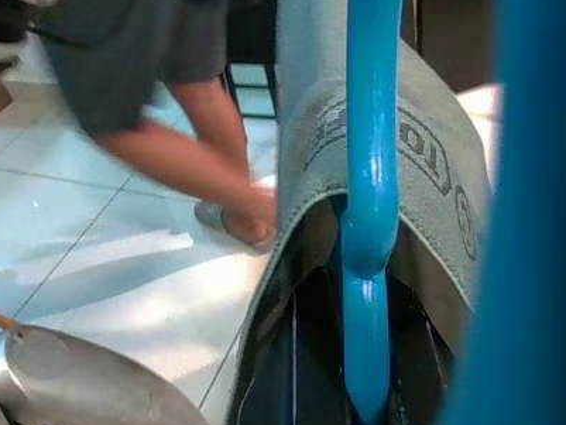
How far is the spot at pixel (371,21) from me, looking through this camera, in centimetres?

Looks like 7.2 centimetres.

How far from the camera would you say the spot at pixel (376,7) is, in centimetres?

Roughly 7.1 centimetres from the viewpoint.

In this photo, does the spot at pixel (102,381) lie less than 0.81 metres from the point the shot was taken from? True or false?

True

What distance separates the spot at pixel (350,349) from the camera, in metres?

Roughly 0.070 metres.

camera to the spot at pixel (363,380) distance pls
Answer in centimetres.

I'd estimate 6.9 centimetres.

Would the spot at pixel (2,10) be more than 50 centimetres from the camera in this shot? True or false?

False

